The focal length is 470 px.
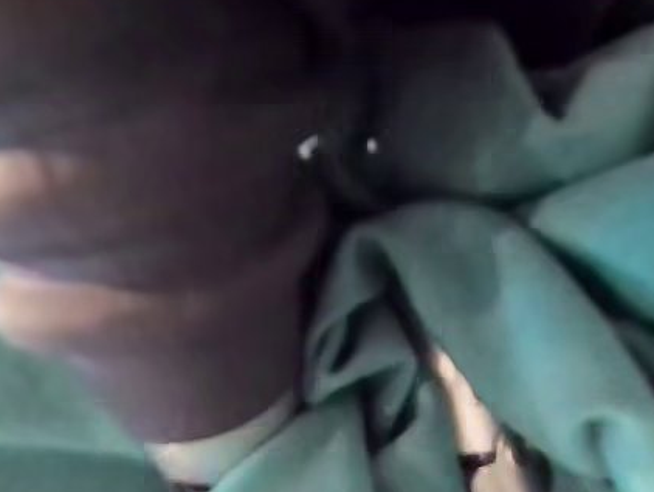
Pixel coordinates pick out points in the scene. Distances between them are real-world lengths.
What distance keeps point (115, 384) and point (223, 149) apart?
1.33 inches

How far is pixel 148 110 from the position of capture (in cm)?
4.5

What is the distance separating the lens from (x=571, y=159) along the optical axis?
61mm

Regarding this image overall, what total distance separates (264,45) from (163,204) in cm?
1.8

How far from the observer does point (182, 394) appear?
0.06 metres

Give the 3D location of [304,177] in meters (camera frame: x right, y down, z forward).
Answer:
(-0.003, -0.008, 0.062)

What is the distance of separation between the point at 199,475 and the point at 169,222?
40mm

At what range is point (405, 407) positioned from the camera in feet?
0.23

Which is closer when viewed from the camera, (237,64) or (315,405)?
(237,64)

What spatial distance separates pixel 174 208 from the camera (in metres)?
0.05

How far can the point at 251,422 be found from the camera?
0.226ft

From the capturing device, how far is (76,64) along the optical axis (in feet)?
0.14

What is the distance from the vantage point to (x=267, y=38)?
4.9 centimetres

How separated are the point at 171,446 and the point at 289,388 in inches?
0.71

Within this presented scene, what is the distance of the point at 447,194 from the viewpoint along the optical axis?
0.07 metres

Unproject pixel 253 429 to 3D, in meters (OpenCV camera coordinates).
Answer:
(-0.011, 0.027, 0.069)

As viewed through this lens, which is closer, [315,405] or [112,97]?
[112,97]

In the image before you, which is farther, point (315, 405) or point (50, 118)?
point (315, 405)

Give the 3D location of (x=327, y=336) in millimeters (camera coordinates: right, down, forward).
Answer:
(0, 14, 69)
